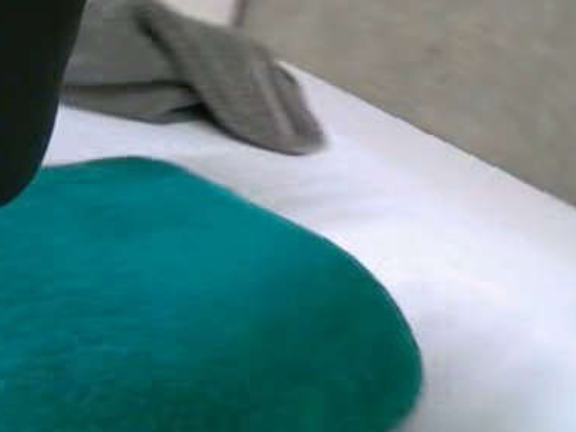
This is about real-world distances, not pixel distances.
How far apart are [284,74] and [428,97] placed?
0.820ft

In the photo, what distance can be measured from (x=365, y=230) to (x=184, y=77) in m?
0.190

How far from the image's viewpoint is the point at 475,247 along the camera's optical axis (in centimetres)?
43.2

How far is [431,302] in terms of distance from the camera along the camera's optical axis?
1.131 ft

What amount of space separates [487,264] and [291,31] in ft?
1.856

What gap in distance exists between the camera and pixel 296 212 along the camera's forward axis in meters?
0.405

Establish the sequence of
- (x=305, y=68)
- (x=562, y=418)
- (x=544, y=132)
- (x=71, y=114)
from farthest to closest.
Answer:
(x=305, y=68), (x=544, y=132), (x=71, y=114), (x=562, y=418)

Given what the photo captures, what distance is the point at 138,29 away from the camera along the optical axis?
45.5cm

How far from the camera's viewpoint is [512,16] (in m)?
0.635

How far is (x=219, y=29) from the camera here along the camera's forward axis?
0.511m

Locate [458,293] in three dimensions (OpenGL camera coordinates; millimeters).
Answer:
(103, -47, -364)

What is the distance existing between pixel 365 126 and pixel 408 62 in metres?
0.134

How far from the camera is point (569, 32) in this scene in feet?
1.954

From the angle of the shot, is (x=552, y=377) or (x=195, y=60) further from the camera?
(x=195, y=60)

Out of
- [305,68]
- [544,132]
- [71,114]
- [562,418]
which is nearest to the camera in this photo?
[562,418]

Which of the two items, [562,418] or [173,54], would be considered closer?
[562,418]

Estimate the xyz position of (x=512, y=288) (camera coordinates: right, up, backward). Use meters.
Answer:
(0.146, -0.047, -0.388)

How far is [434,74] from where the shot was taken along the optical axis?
2.346ft

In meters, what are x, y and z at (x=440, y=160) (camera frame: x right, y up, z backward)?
(0.162, 0.059, -0.630)

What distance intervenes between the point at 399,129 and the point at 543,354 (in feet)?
1.371

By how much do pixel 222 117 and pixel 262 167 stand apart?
6.0cm

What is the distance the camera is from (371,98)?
0.786 meters

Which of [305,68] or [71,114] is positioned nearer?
[71,114]
